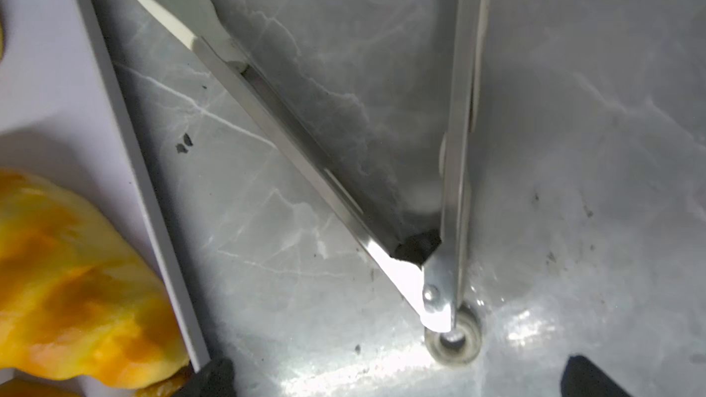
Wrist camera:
end effector to the croissant located at 27,288 axial (cm):
4
left or right the croissant located at 27,288:
left
